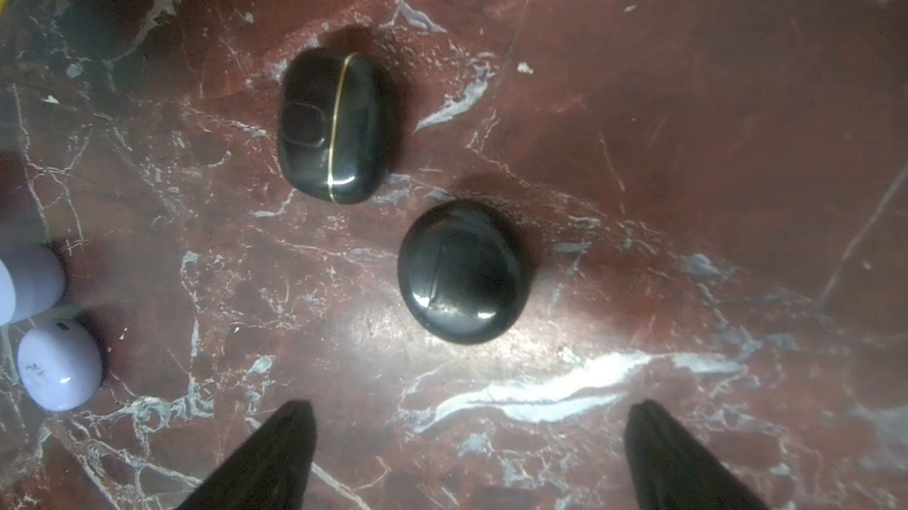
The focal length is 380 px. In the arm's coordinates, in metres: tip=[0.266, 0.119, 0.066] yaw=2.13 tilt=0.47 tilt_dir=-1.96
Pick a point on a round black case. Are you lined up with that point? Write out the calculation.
Round black case: pixel (463, 271)
Where the gripper would land: (510, 327)
Offset right in the image ≈ -0.014 m
Offset up in the image ≈ 0.025 m
Image right, in the arm's axes = (cos(yaw), sin(yaw)) = (cos(2.13), sin(2.13)) = (-0.531, 0.848)
Image up, in the arm's axes = (-sin(yaw), cos(yaw)) = (-0.848, -0.531)
Move = offset right * image right + offset up * image up = -0.014 * (-0.531, 0.848) + 0.025 * (-0.848, -0.531) = (-0.014, -0.025) m
Target = tip + move = (0.266, 0.119) + (-0.014, -0.025) = (0.252, 0.094) m
Distance to move = sqrt((-0.014)^2 + (-0.025)^2) = 0.029 m
Lined up (within 0.02 m)? 0.029 >= 0.02, so no
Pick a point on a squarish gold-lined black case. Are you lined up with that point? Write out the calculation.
Squarish gold-lined black case: pixel (336, 127)
Where the gripper would land: (510, 327)
Offset right in the image ≈ -0.059 m
Offset up in the image ≈ 0.071 m
Image right, in the arm's axes = (cos(yaw), sin(yaw)) = (cos(2.13), sin(2.13)) = (-0.531, 0.848)
Image up, in the arm's axes = (-sin(yaw), cos(yaw)) = (-0.848, -0.531)
Move = offset right * image right + offset up * image up = -0.059 * (-0.531, 0.848) + 0.071 * (-0.848, -0.531) = (-0.029, -0.088) m
Target = tip + move = (0.266, 0.119) + (-0.029, -0.088) = (0.237, 0.031) m
Distance to move = sqrt((-0.029)^2 + (-0.088)^2) = 0.093 m
Lined up (within 0.02 m)? 0.093 >= 0.02, so no
